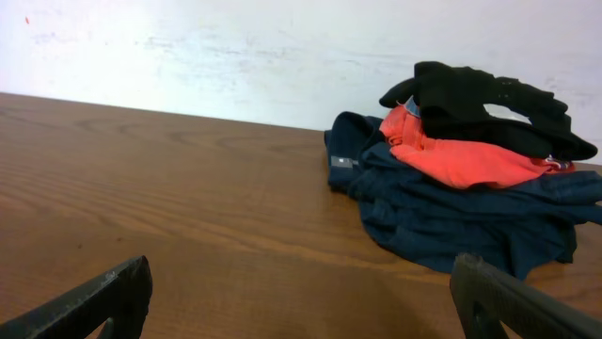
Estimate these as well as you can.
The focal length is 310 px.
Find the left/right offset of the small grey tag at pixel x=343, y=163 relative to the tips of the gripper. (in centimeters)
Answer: Right 6.1 centimetres.
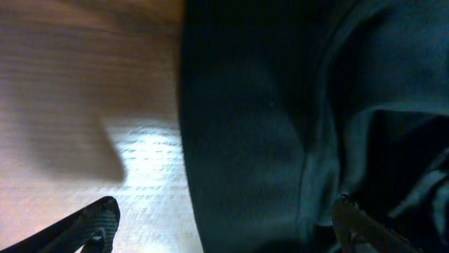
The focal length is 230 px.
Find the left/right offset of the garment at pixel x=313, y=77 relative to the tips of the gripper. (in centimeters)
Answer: Right 3.9 centimetres.
